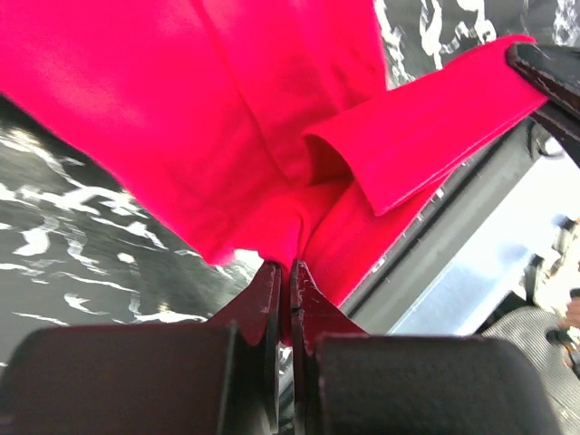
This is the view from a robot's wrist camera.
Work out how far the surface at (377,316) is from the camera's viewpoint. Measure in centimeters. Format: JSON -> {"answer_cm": 47.5}
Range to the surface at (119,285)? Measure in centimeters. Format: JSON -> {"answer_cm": 22.2}
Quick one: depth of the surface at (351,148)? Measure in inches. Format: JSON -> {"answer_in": 5.5}
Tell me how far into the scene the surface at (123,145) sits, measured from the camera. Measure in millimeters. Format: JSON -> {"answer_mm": 173}
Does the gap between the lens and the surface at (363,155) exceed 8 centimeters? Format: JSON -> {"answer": true}
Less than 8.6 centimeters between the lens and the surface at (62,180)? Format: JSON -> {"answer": false}
